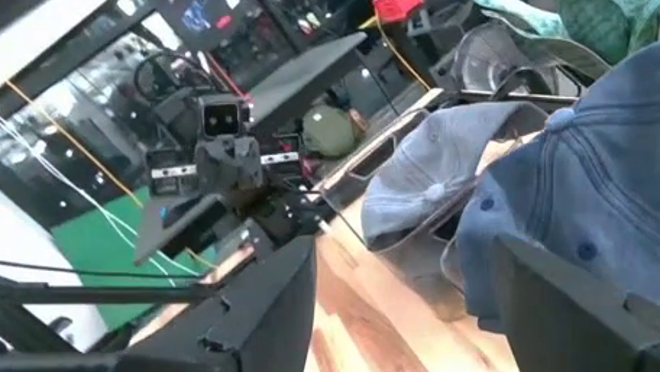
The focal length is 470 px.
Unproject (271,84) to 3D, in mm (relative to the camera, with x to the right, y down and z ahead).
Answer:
(-188, -331, 1542)

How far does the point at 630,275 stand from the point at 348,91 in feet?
11.134

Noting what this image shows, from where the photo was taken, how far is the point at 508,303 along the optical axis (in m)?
0.094

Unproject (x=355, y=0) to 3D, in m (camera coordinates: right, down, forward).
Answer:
(0.204, -1.458, 3.639)

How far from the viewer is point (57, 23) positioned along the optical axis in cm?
349.0

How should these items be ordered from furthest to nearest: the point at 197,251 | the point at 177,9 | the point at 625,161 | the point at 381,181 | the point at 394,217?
the point at 177,9, the point at 197,251, the point at 381,181, the point at 394,217, the point at 625,161

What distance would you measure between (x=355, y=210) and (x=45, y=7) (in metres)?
3.644

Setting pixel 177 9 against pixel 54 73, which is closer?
pixel 177 9

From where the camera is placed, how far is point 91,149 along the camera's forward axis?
3.652 m

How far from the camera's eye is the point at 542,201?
0.256 m

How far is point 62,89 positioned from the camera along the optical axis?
139.12 inches

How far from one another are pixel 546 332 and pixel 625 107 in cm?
21.6

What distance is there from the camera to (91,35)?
11.593 feet

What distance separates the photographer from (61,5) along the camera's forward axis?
3.477m

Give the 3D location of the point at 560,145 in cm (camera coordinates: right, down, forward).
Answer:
(12.7, -2.2, 24.8)

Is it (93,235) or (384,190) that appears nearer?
(384,190)

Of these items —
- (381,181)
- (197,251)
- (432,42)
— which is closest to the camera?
(381,181)

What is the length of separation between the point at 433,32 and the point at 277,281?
359.6cm

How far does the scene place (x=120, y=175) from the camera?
374.5 centimetres

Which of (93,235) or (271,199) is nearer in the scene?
(271,199)

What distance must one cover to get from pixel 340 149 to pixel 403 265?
3208 millimetres

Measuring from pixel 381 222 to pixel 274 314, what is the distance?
0.344 meters

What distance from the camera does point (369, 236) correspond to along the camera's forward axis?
0.415 m
